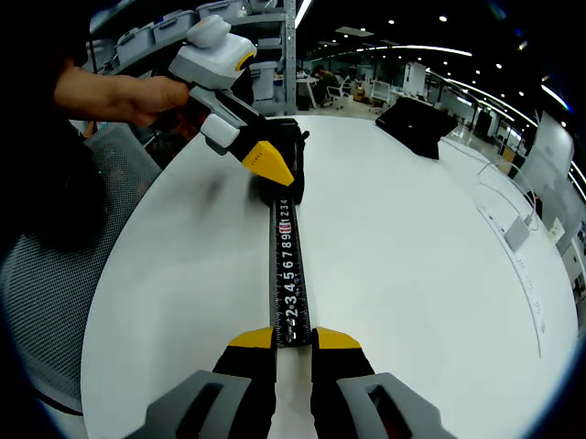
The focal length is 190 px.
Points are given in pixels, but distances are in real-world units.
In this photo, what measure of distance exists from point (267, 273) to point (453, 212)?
11.01 inches

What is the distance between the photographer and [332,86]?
3204 mm

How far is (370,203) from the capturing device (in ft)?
0.74

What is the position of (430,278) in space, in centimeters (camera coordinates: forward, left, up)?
(15.4, -13.4, -4.6)

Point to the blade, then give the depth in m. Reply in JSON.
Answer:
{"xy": [285, 265], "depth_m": 0.142}

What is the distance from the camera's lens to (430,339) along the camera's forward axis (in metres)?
0.12

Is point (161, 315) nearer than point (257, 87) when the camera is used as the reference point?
Yes

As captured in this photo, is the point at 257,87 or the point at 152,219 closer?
the point at 152,219

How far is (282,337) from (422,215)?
223mm

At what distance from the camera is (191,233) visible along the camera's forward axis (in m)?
0.19

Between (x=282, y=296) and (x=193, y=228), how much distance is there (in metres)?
0.14

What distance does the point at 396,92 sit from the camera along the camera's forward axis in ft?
10.56

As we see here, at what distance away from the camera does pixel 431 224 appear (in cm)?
20.4

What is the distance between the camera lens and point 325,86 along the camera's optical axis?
3.20 metres

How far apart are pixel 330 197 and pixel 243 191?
0.370ft

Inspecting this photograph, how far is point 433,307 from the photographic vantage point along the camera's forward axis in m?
0.13

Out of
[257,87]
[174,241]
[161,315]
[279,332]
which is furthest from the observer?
[257,87]

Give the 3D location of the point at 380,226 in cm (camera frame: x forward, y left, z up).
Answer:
(20.0, -9.4, 0.7)
